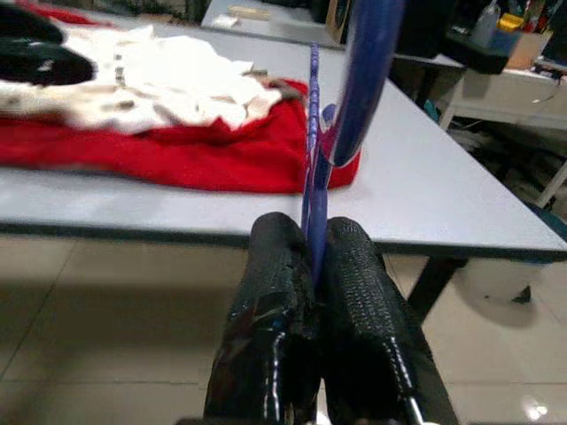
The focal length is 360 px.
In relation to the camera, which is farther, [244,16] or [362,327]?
[244,16]

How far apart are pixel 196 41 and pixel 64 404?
805 millimetres

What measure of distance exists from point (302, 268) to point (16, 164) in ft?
0.976

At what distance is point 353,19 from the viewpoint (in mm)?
52

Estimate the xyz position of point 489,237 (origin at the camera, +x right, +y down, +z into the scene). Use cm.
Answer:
(17.7, 2.5, 30.9)

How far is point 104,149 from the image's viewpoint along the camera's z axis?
28.2 cm

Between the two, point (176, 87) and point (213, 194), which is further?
point (176, 87)

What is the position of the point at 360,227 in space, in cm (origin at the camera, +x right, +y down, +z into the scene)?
(1.8, 0.4, 8.5)

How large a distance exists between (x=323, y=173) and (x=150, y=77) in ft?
1.341

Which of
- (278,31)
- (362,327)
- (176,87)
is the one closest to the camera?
(362,327)

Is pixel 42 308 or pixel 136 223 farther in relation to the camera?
pixel 42 308

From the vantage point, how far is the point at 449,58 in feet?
3.084

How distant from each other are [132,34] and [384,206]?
1.562 feet

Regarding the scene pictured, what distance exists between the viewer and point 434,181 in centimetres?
37.6

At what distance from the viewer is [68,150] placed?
0.274 metres

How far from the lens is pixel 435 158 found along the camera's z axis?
1.393ft

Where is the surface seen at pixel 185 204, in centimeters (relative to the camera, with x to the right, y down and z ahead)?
(-7.5, -0.4, 27.3)

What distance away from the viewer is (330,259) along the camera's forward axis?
7.5 cm

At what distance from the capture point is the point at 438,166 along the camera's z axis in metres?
0.410

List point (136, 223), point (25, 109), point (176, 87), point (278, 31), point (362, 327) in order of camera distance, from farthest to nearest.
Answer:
point (278, 31) > point (176, 87) > point (25, 109) > point (136, 223) > point (362, 327)

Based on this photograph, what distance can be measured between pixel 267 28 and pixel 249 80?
52.8 centimetres

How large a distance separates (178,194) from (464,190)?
0.283 metres

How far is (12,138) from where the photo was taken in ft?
0.919
